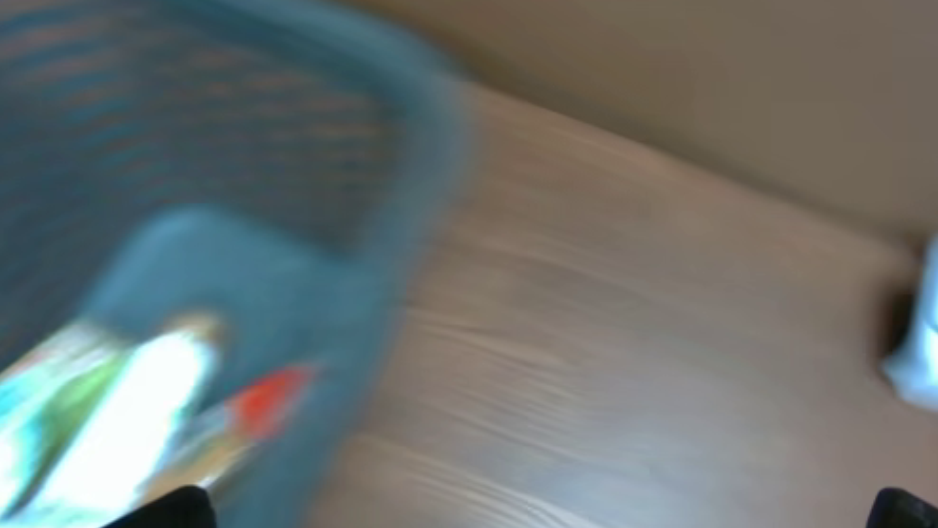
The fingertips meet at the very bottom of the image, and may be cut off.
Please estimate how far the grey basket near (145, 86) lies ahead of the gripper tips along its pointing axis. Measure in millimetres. 346 mm.
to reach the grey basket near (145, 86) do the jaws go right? No.
